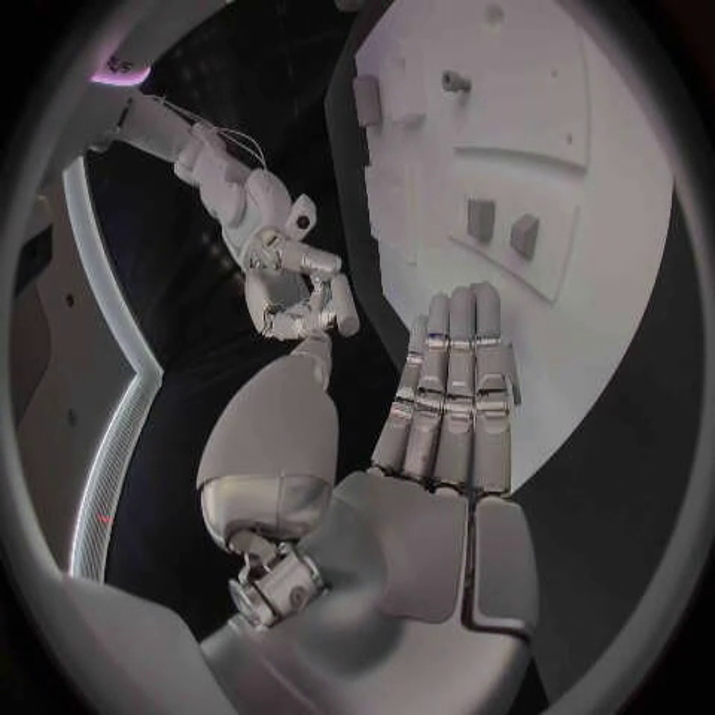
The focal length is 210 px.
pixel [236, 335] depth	147.2 cm
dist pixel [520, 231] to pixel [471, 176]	6.8 cm
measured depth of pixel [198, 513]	64.7 cm
